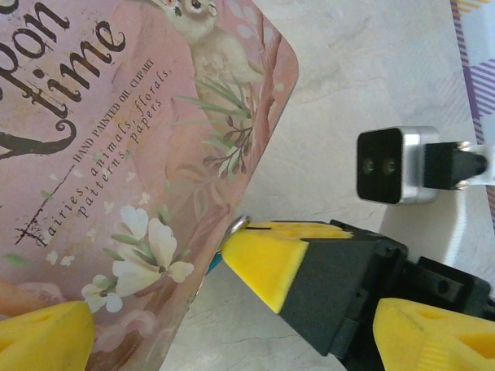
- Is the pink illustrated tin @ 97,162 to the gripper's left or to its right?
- Left
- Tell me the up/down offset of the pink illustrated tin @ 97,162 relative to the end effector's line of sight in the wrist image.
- Up by 0.038 meters
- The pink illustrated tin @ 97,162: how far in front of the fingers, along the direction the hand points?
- 0.028 meters
